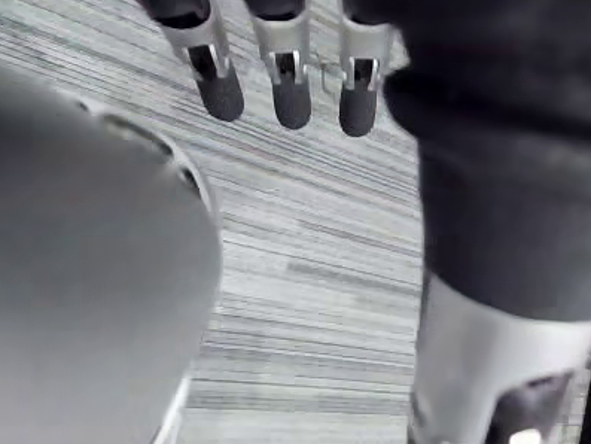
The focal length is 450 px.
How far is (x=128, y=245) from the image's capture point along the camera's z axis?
14.1cm

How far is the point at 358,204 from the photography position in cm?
68.7

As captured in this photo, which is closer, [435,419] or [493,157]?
[493,157]

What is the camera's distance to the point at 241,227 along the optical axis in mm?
606

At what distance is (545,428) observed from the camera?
0.072m

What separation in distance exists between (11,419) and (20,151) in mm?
69

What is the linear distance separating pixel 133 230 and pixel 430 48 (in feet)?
0.385

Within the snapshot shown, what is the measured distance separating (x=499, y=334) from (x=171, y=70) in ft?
1.837

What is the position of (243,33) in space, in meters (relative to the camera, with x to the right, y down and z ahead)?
(-0.067, -0.245, 0.595)

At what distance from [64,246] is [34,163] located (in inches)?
1.05

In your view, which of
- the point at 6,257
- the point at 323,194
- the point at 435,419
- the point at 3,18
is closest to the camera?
the point at 435,419

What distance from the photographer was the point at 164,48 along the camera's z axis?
55.1 cm

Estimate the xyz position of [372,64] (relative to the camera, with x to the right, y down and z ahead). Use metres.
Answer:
(0.025, -0.051, 0.146)

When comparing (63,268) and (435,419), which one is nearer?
(435,419)

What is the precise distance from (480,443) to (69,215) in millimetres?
113

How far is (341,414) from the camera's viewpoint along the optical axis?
0.683 meters

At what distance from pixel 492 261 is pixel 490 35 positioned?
2.9cm

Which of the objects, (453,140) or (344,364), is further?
(344,364)

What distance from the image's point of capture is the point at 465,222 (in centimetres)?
6.0

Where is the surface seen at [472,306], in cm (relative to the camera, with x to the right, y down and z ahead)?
(2.7, 1.3, 6.6)

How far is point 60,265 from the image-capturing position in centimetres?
11.8

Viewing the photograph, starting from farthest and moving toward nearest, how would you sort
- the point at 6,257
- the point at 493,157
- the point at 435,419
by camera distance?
1. the point at 6,257
2. the point at 435,419
3. the point at 493,157

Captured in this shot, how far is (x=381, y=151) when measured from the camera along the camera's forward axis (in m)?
0.704
